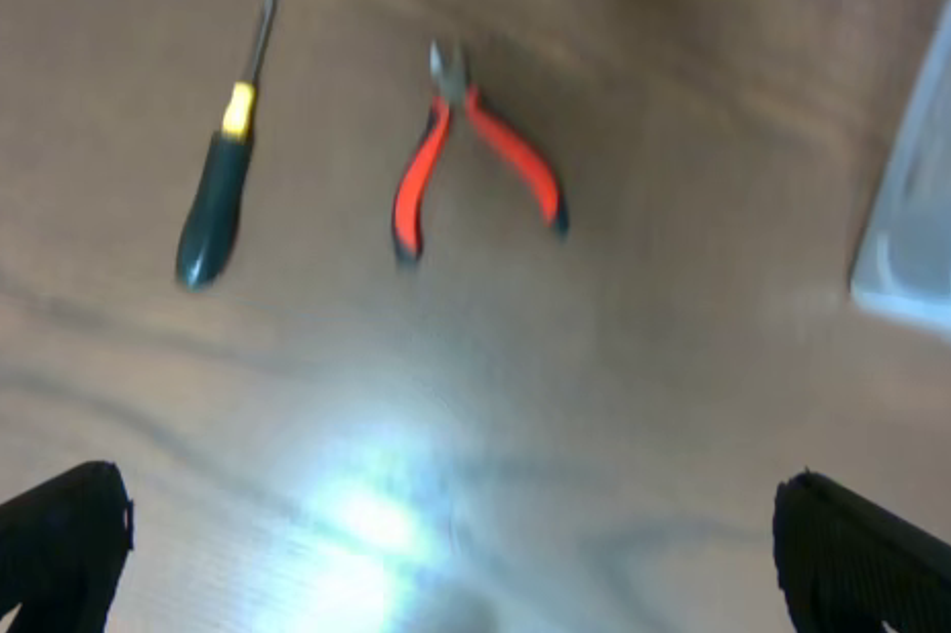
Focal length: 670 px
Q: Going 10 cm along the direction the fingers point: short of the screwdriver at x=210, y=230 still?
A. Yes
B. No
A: A
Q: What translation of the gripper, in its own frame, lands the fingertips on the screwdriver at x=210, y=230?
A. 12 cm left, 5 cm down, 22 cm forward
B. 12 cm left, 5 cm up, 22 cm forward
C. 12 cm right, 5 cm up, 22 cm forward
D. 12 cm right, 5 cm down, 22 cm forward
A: A
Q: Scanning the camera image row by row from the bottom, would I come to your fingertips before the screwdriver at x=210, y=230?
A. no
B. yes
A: B
